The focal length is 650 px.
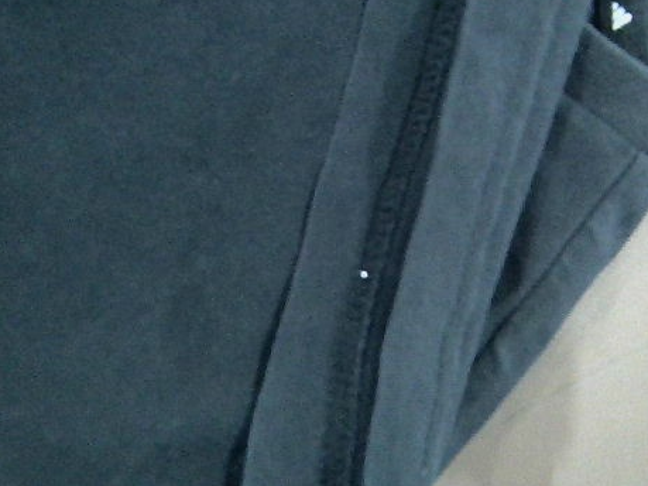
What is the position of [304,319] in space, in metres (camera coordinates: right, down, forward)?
(-0.004, 0.016, 0.140)

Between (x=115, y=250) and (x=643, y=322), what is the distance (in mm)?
130

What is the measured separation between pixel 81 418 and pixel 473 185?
0.299 feet

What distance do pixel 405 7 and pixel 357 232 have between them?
0.050m

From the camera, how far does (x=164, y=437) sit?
136mm

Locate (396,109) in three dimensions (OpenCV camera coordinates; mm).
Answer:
(16, -29, 141)

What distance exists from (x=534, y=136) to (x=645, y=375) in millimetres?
75

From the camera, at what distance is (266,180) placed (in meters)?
0.140

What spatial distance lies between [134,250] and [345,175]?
0.153 ft

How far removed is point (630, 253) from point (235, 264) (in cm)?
10.0

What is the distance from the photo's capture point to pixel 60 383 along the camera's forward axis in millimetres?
132

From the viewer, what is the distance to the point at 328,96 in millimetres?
141

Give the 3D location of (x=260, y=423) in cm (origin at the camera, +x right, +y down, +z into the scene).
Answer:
(-1.3, 3.8, 14.0)

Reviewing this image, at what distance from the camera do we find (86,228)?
5.27 inches

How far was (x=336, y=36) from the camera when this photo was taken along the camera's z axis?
140mm

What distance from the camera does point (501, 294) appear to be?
148 mm

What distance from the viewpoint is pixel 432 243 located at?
0.130 m

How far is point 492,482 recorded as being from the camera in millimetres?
161
